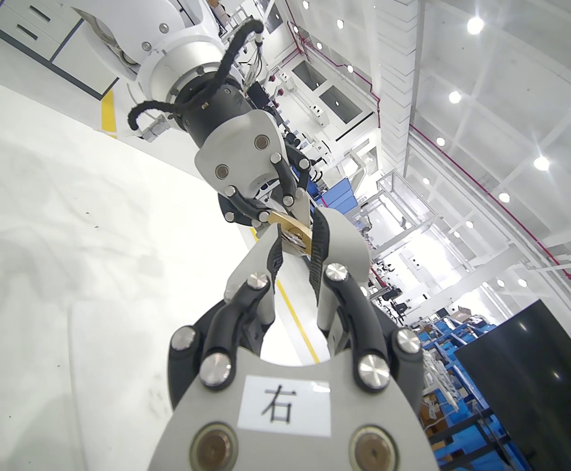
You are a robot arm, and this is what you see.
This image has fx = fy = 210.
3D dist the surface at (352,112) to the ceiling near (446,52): 2.98 m
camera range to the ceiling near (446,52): 3.35 m
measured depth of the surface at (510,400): 1.18 m
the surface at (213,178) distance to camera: 0.17 m
